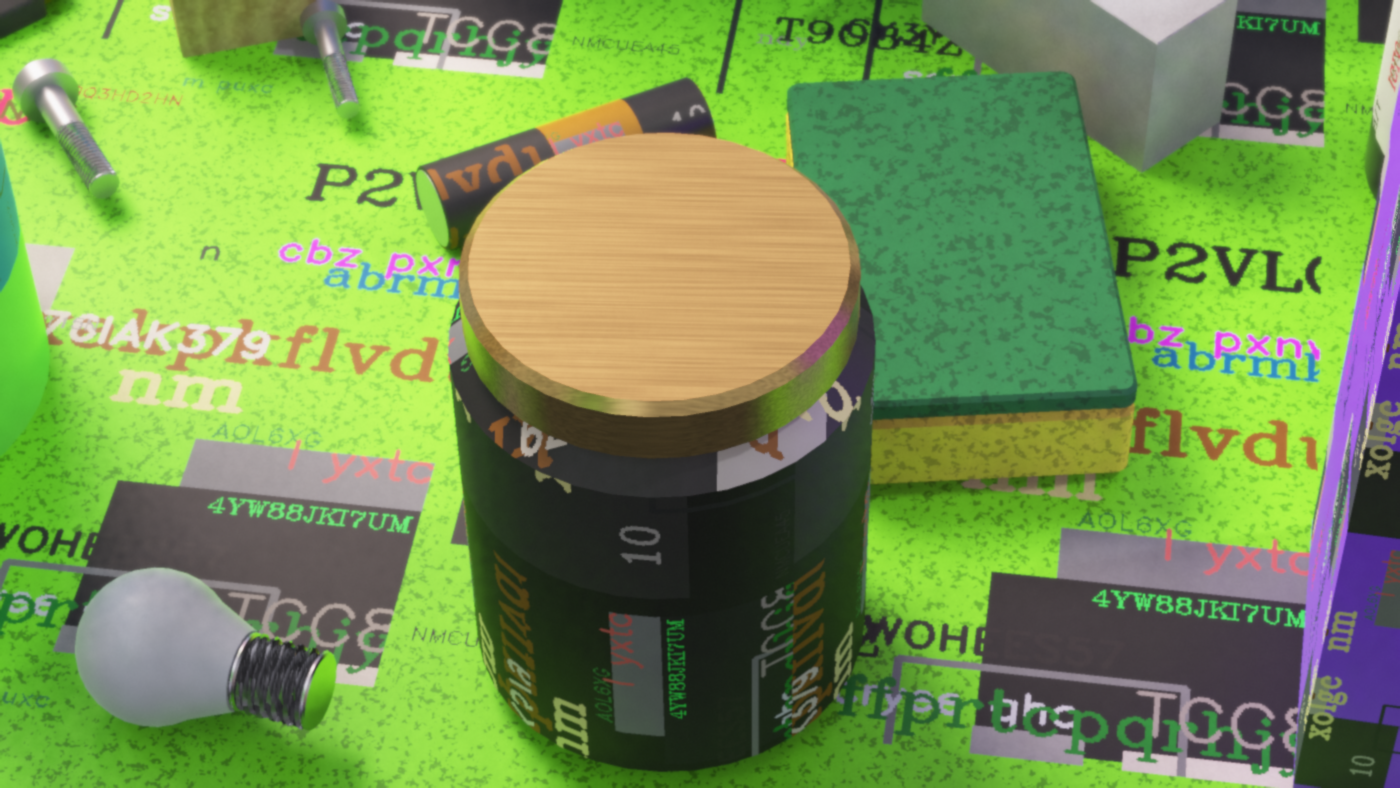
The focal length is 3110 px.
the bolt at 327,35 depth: 30.6 inches
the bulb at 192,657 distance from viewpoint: 24.4 inches
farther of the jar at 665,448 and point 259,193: point 259,193
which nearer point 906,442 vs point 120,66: point 906,442
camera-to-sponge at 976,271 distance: 27.2 inches
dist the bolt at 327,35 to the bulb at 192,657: 8.3 inches
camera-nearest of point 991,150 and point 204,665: point 204,665
